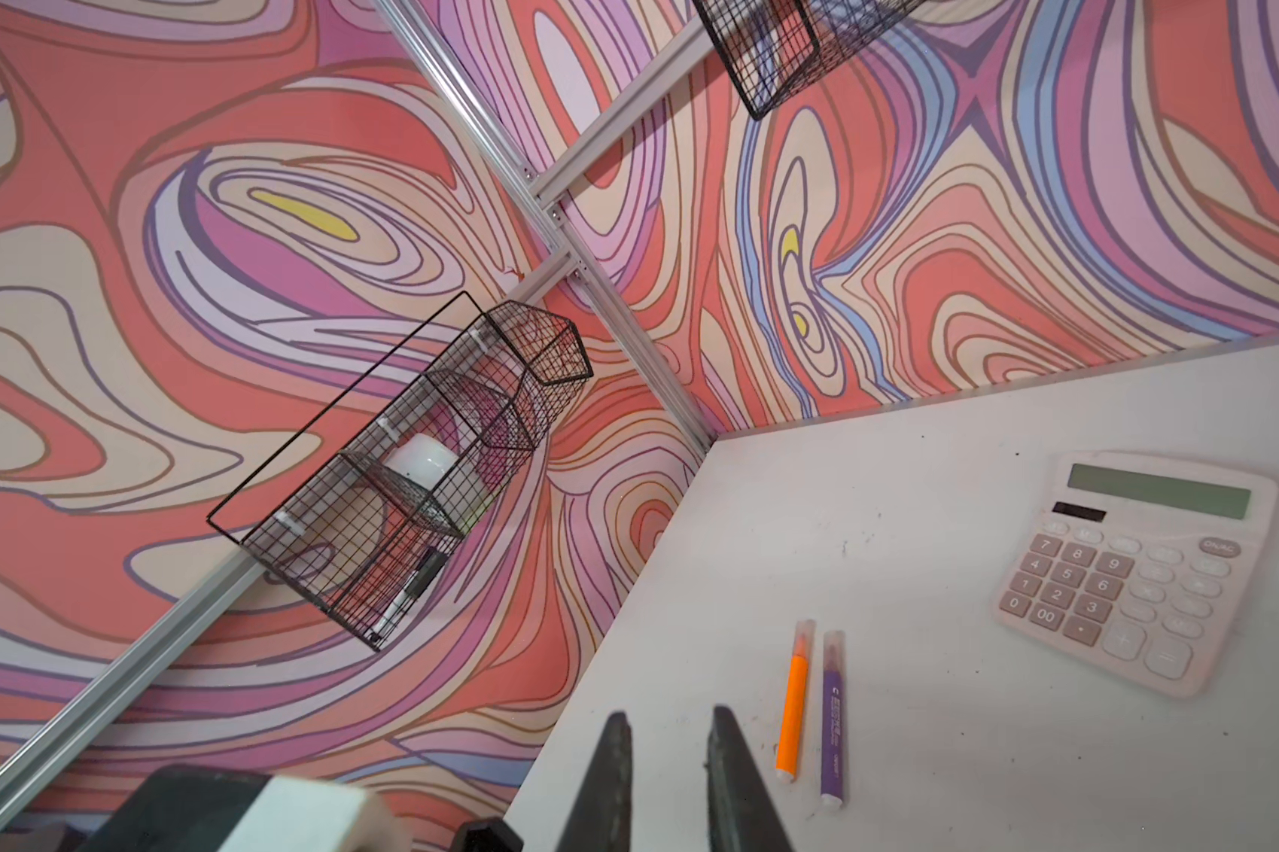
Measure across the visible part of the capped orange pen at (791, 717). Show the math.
Real size ≈ 12.7 cm
Edges: (785, 772), (804, 622)
Size in the image = sqrt((804 - 785)^2 + (772 - 622)^2) = 151 px
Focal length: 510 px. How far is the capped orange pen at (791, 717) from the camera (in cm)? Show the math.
Distance = focal length * real size / size in the image = 510 * 12.7 / 151 = 42.9 cm
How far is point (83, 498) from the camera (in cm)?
43.7
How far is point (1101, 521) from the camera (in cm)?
37.4
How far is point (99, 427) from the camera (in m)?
0.447
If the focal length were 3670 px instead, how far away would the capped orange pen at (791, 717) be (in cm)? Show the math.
Distance = focal length * real size / size in the image = 3670 * 12.7 / 151 = 308.7 cm
